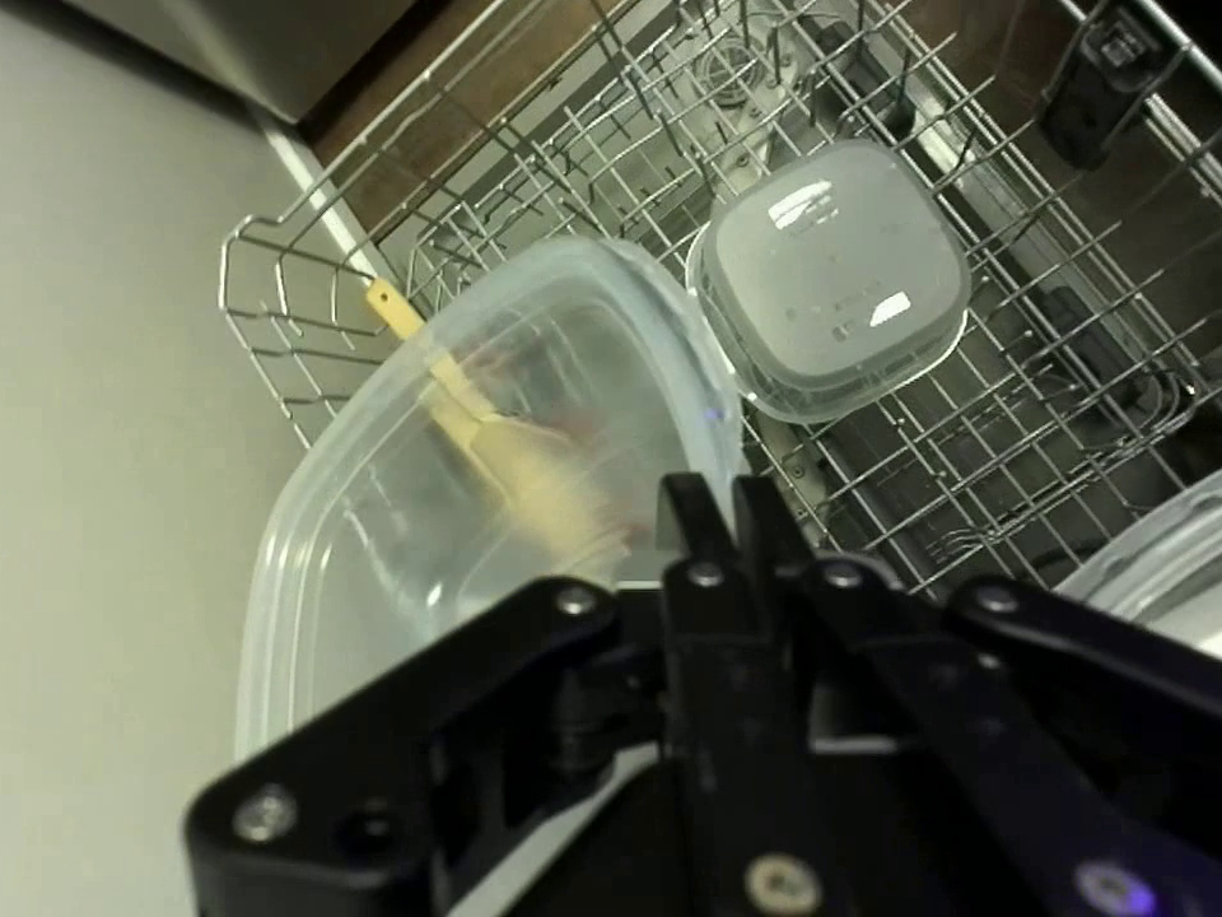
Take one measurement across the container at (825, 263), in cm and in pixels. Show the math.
Real size ≈ 15.5 cm
Edges: (774, 173), (890, 391)
Size in pixels = sqrt((890 - 774)^2 + (391 - 173)^2) = 247 px
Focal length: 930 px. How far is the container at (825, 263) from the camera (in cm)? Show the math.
Depth = focal length * real size / size in pixels = 930 * 15.5 / 247 = 58.4 cm
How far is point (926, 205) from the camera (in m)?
0.567
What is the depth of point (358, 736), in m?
0.096
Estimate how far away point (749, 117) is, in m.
0.738
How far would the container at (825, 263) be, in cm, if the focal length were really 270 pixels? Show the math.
Depth = focal length * real size / size in pixels = 270 * 15.5 / 247 = 16.9 cm
